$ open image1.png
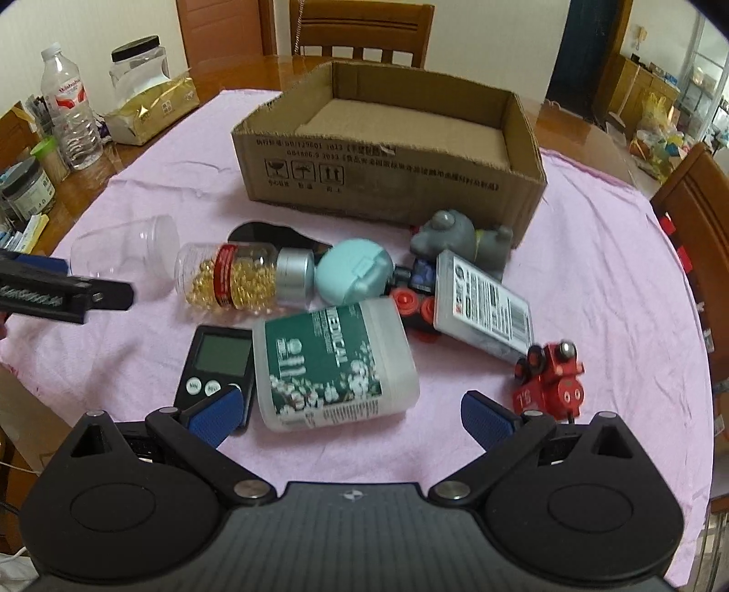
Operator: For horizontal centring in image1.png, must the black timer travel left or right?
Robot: right
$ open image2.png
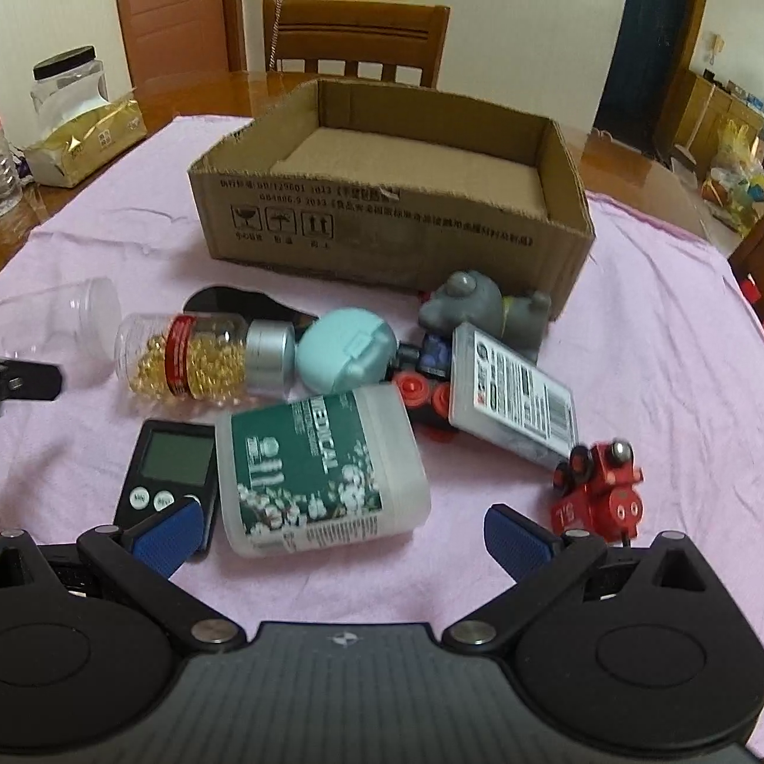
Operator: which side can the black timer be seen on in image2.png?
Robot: left
